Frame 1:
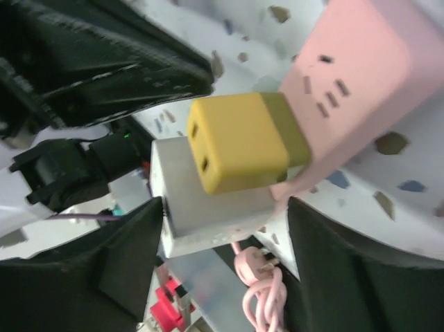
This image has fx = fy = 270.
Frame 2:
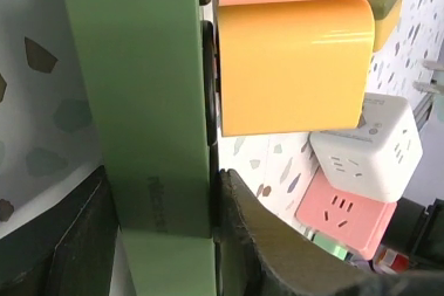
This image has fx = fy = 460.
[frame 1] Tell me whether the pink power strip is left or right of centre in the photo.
right
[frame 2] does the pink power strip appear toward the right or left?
right
